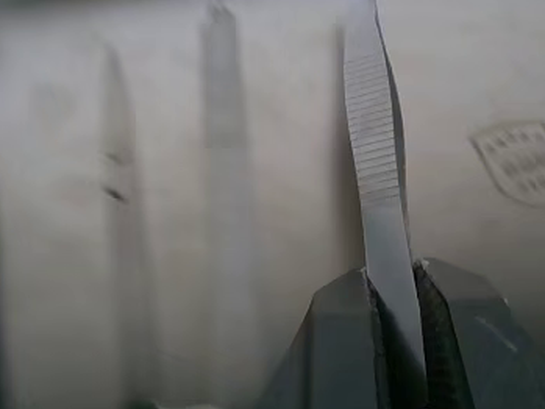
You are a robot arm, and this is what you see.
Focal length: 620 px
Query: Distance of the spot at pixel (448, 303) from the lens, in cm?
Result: 7.6
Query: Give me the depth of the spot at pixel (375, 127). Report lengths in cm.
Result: 10.8
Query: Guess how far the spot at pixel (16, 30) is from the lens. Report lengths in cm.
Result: 15.3
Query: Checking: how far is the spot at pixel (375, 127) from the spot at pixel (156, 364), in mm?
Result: 55
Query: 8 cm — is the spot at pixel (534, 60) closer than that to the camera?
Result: No.
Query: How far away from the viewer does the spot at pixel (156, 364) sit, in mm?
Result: 106
